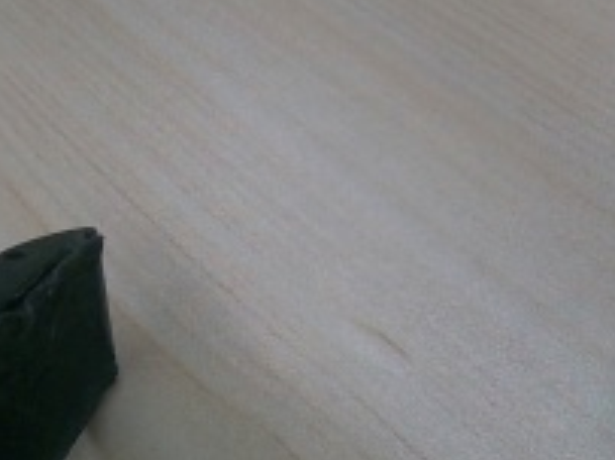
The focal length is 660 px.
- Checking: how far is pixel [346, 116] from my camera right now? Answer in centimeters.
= 11.6
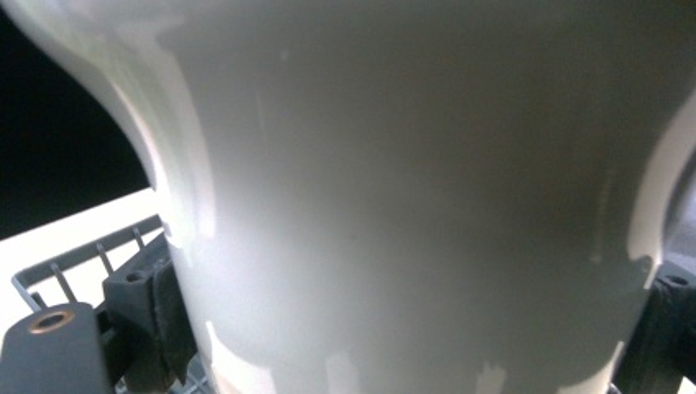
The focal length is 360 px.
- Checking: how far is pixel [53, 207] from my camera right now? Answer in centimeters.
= 43.9
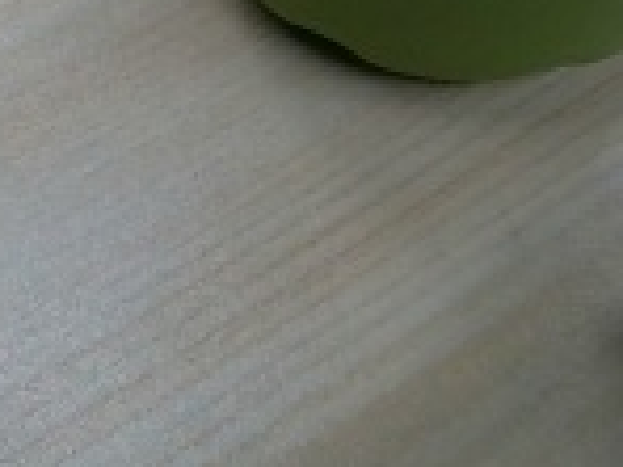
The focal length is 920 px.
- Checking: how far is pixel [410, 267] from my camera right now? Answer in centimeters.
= 10.7
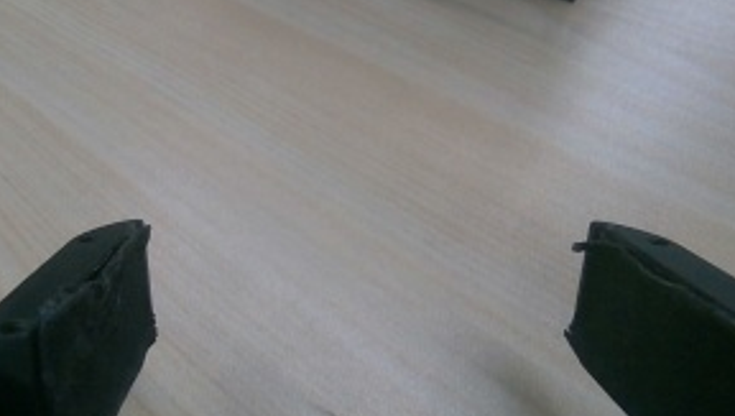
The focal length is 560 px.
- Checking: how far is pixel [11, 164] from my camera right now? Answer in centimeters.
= 15.0
